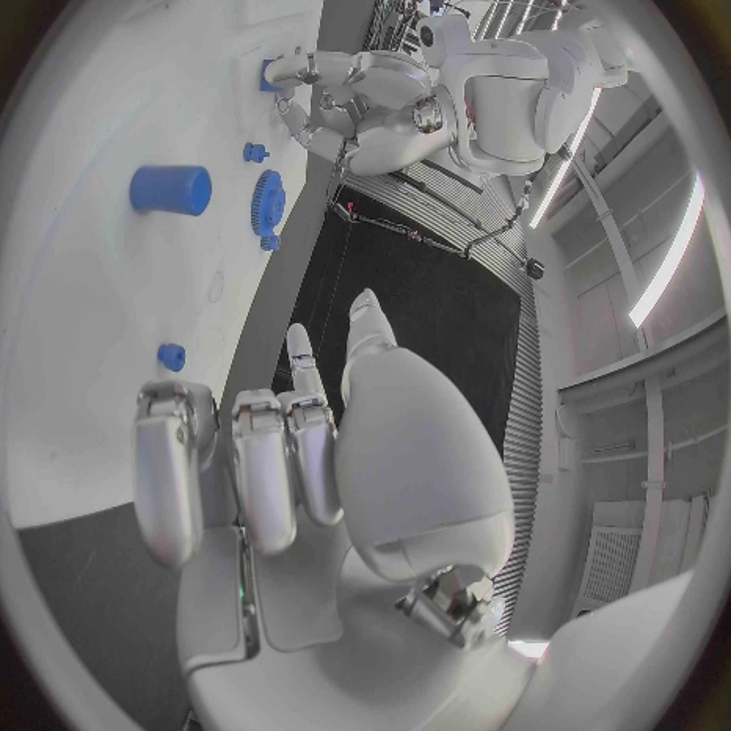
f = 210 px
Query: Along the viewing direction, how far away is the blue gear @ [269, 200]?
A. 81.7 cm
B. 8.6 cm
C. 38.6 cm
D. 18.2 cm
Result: D. 18.2 cm
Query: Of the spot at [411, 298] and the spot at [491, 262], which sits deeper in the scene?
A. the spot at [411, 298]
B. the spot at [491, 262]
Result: B. the spot at [491, 262]
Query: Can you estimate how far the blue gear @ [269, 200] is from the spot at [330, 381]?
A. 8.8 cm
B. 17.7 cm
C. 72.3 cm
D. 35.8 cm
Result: C. 72.3 cm
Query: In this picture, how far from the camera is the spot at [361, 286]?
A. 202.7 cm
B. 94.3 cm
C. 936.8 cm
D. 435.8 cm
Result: B. 94.3 cm
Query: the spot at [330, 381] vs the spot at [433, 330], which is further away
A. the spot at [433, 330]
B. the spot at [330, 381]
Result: A. the spot at [433, 330]
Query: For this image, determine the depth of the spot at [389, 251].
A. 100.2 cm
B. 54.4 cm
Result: A. 100.2 cm
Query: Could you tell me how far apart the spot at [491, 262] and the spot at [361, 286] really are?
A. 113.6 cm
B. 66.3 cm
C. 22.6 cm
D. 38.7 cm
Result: A. 113.6 cm
